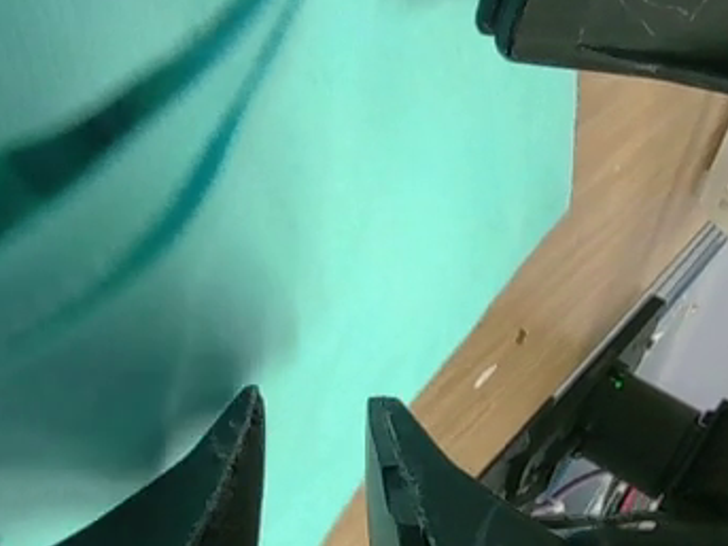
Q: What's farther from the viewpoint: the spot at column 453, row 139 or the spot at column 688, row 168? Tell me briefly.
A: The spot at column 688, row 168 is deeper.
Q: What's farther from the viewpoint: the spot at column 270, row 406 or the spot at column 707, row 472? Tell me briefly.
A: The spot at column 707, row 472 is deeper.
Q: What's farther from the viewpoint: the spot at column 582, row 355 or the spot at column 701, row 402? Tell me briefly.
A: The spot at column 701, row 402 is deeper.
